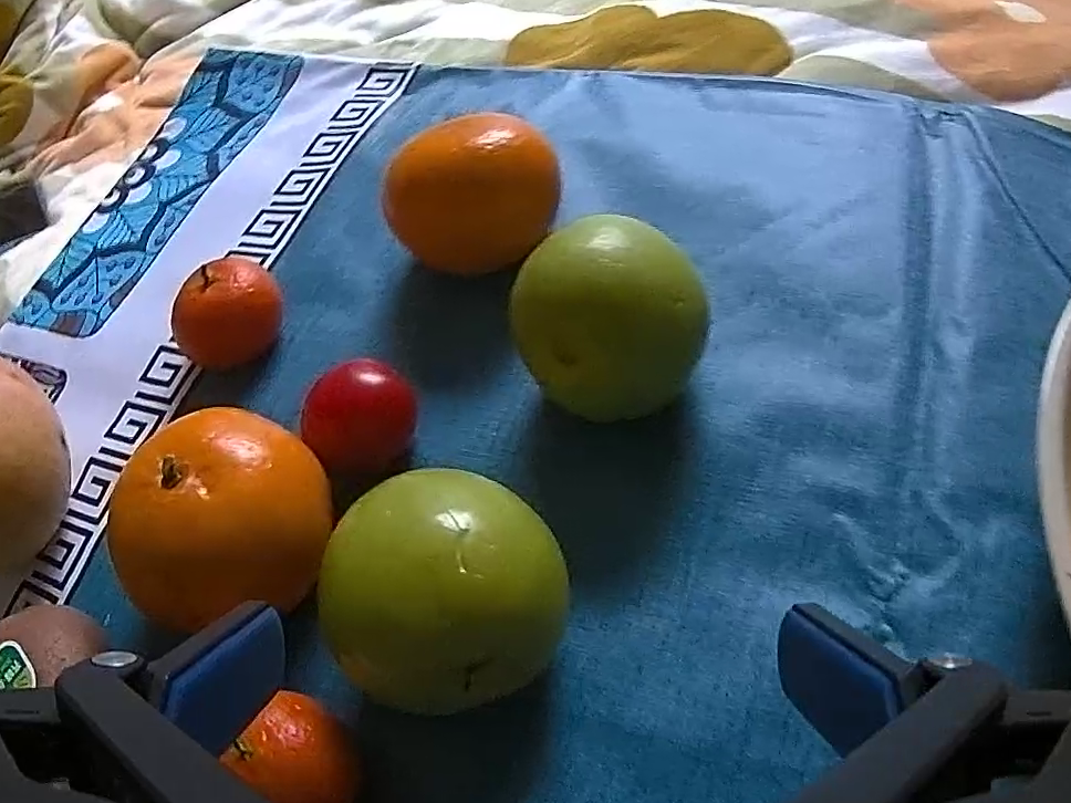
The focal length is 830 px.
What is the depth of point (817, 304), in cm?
23.7
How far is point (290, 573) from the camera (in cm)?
19.5
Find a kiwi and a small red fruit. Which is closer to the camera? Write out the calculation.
Kiwi: at (55, 637), depth: about 18.6 cm
Small red fruit: at (356, 418), depth: about 22.1 cm
Compare the depths: 18.6 < 22.1
Closer: kiwi
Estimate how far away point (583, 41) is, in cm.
69.5
